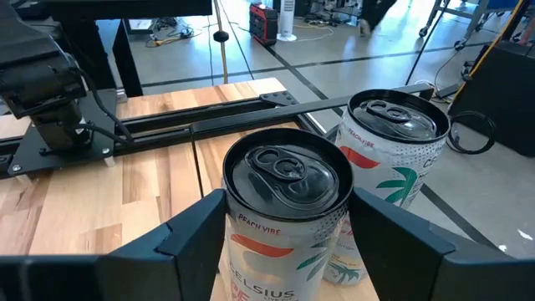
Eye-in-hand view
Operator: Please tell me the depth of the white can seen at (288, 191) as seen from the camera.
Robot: Approx. 10.6 cm
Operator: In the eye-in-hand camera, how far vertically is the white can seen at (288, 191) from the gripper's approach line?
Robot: 0.4 cm up
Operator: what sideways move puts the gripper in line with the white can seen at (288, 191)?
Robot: 0.1 cm to the left
